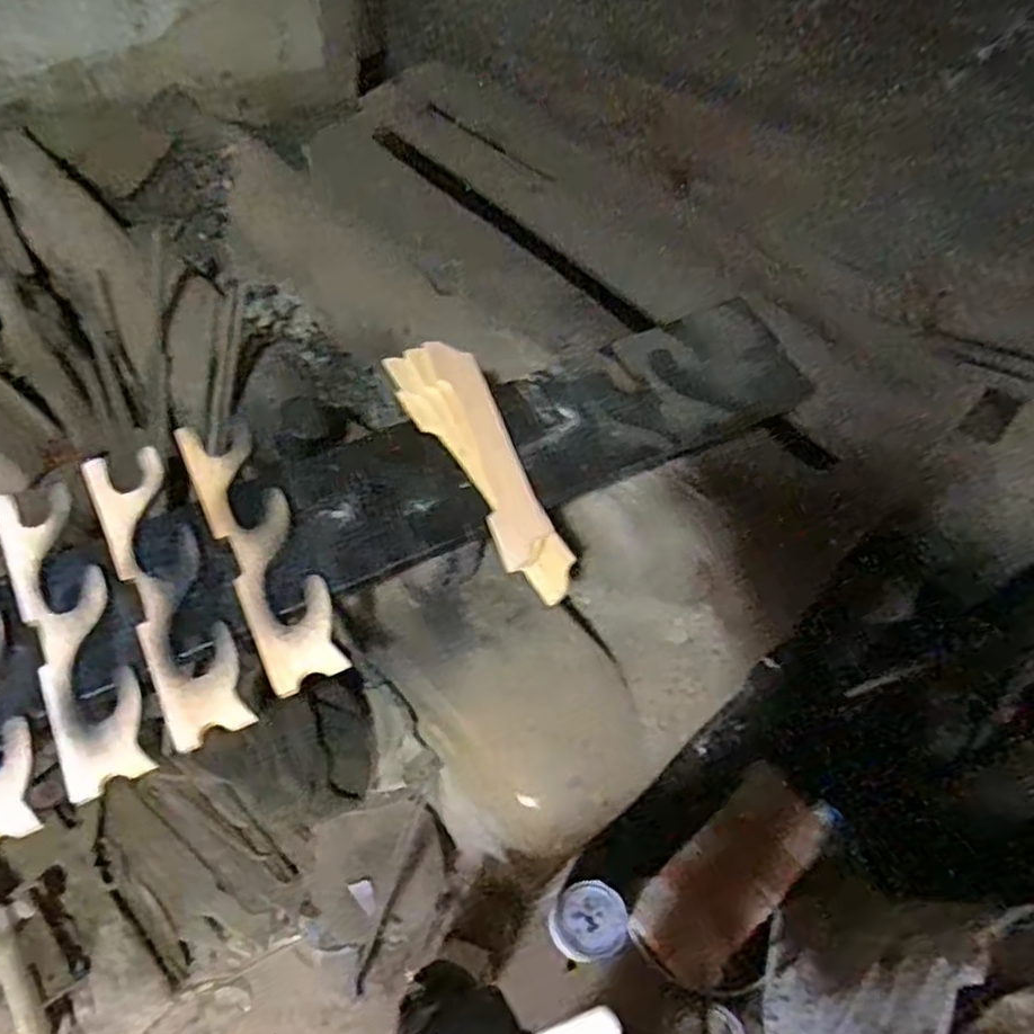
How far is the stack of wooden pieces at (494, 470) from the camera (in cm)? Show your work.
Opposite edges: (418, 346), (561, 603)
Real size ~ 30.3 cm
Apparent size = sqrt((561 - 418)**2 + (603 - 346)**2) = 294 px
Focal length ~ 770 px
Depth = focal length * real size / apparent size = 770 * 30.3 / 294 = 79.4 cm
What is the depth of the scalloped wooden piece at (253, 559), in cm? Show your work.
Opposite edges: (189, 428), (293, 695)
Real size ~ 27.7 cm
Apparent size = sqrt((293 - 189)**2 + (695 - 428)**2) = 287 px
Depth = focal length * real size / apparent size = 770 * 27.7 / 287 = 74.3 cm
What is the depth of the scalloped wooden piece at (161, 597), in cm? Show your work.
Opposite edges: (103, 458), (199, 748)
Real size ~ 28.4 cm
Apparent size = sqrt((199 - 103)**2 + (748 - 458)**2) = 305 px
Depth = focal length * real size / apparent size = 770 * 28.4 / 305 = 71.7 cm
